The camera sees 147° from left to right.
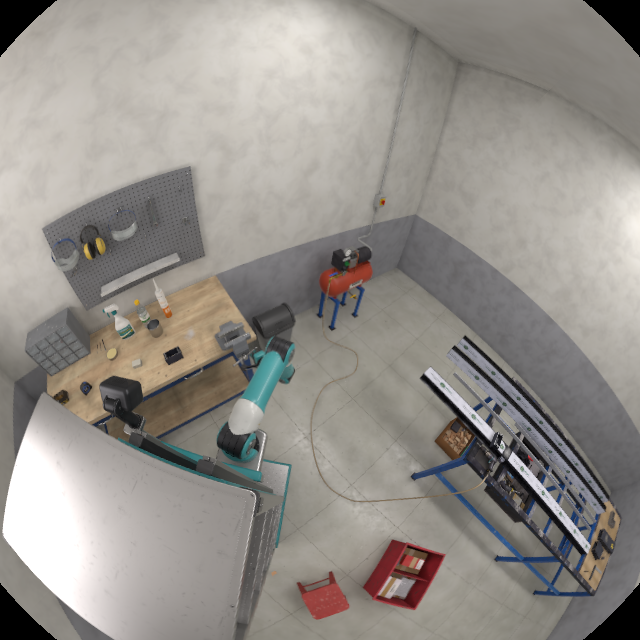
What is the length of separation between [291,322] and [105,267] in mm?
1504

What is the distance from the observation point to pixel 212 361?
127.9 cm

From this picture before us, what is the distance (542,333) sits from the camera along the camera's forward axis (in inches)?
80.40

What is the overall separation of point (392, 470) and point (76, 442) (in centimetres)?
206.7

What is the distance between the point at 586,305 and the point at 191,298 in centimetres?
356.7

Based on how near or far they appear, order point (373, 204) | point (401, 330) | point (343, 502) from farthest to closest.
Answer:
point (401, 330), point (373, 204), point (343, 502)

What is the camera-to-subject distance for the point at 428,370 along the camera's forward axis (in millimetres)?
1427

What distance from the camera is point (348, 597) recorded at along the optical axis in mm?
991

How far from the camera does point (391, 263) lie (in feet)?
11.031

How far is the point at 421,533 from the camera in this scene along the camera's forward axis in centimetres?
135.6

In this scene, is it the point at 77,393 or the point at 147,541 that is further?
the point at 77,393

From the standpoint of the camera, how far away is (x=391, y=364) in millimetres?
2428

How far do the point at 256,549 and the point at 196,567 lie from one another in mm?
238

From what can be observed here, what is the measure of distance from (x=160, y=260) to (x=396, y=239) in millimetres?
2694

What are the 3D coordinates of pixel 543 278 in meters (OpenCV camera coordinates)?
(2.342, -0.435, 1.850)

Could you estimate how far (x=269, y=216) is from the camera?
1.654 meters

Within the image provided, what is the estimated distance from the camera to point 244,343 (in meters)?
1.219

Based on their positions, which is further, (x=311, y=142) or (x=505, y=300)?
(x=505, y=300)

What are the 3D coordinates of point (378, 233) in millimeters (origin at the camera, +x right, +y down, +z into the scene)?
(662, -979, 2658)

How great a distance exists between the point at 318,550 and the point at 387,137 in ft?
11.003

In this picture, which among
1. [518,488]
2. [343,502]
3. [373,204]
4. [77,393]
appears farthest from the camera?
[373,204]

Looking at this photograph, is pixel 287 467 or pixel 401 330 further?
pixel 401 330

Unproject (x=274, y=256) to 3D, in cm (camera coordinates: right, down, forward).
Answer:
(-36.7, -51.2, 194.9)
